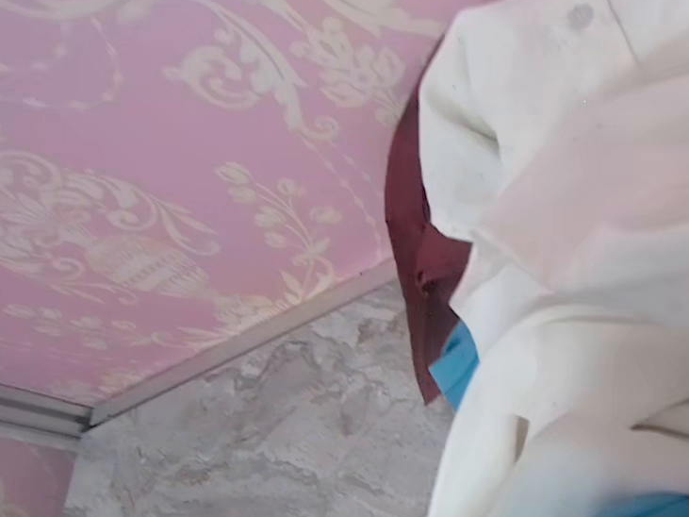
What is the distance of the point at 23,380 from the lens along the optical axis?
0.808 metres

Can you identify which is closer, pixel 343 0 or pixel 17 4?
pixel 343 0

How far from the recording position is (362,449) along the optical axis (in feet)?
1.597

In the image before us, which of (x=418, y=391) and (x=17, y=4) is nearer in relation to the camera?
(x=17, y=4)

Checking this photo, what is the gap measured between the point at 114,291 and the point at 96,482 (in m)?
0.218

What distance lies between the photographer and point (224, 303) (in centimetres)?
64.9

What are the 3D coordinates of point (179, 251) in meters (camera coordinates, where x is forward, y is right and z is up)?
(0.581, -0.126, 0.006)

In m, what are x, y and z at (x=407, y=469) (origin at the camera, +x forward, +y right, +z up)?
(0.447, 0.047, -0.137)

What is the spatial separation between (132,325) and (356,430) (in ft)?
0.951

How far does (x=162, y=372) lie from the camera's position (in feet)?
2.445

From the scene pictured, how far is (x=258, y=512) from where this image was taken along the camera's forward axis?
543 mm

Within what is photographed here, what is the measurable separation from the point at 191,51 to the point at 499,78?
7.50 inches

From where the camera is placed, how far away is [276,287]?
0.623 metres

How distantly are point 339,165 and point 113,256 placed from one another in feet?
0.732

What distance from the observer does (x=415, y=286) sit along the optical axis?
427 mm

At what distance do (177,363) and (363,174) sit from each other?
14.76 inches

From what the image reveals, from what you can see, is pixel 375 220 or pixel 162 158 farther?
pixel 375 220

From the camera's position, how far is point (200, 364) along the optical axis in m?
0.698

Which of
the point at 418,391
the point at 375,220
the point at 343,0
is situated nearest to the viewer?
the point at 343,0

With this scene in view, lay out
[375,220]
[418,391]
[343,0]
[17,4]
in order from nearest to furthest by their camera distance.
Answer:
[343,0] → [17,4] → [418,391] → [375,220]

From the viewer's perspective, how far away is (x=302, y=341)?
590 millimetres

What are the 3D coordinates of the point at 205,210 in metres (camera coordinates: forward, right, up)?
(0.532, -0.098, 0.035)

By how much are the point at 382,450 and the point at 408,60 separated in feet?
0.842
